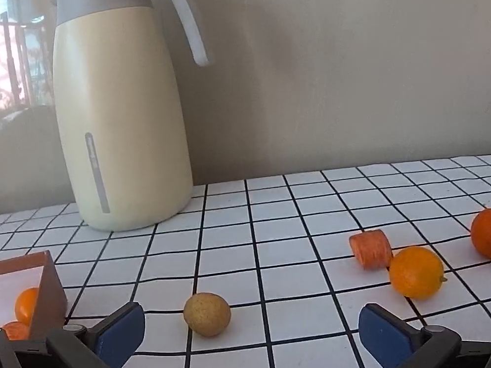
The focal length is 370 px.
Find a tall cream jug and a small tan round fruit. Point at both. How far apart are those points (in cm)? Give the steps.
Tall cream jug: at (119, 100), depth ≈ 31.3 cm
Small tan round fruit: at (207, 315), depth ≈ 21.0 cm
Offset in the image plane ≈ 19.0 cm
Depth offset = 31.3 − 21.0 = 10.3 cm
Total distance = √(offset in the image plane² + depth offset²) = √(19.0² + 10.3²) = 21.6 cm
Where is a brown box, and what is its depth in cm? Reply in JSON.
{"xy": [50, 288], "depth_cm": 22.2}
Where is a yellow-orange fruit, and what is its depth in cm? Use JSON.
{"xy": [417, 271], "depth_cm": 21.5}
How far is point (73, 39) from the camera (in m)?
0.290
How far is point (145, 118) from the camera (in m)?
0.330
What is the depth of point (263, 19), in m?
0.415
